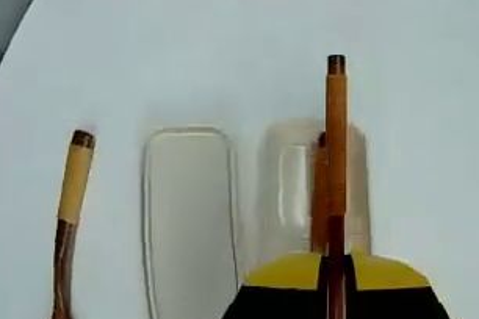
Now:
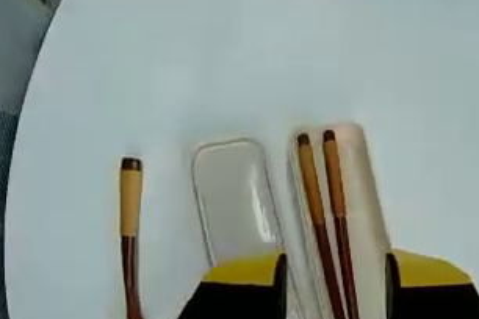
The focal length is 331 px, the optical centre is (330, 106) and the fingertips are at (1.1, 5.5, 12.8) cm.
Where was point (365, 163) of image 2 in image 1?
[360, 168]
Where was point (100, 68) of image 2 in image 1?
[79, 30]
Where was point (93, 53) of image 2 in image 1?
[75, 15]
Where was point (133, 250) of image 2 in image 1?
[69, 239]
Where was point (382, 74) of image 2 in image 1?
[406, 67]
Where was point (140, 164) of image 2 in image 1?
[91, 141]
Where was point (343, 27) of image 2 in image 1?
[366, 7]
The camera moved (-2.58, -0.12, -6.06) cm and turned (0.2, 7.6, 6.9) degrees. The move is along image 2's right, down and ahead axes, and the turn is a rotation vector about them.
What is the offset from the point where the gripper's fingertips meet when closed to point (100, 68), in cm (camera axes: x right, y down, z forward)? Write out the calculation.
Same point in image 1: (79, 30)
Lens distortion: too large to triangulate
Depth ≈ 22.6 cm
Right of the camera ≈ -19.1 cm
Down from the camera ≈ -3.2 cm
From the fingertips = (right, down, depth) - fingertips = (-19.1, -3.2, 22.6) - (1.1, 5.5, 12.8) = (-20.2, -8.7, 9.8) cm
Between the fingers? no
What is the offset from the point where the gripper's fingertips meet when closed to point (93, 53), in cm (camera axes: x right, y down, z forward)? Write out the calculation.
Same point in image 1: (75, 15)
Lens distortion: too large to triangulate
Depth ≈ 22.9 cm
Right of the camera ≈ -20.4 cm
Down from the camera ≈ -4.6 cm
From the fingertips = (right, down, depth) - fingertips = (-20.4, -4.6, 22.9) - (1.1, 5.5, 12.8) = (-21.5, -10.1, 10.1) cm
Between the fingers? no
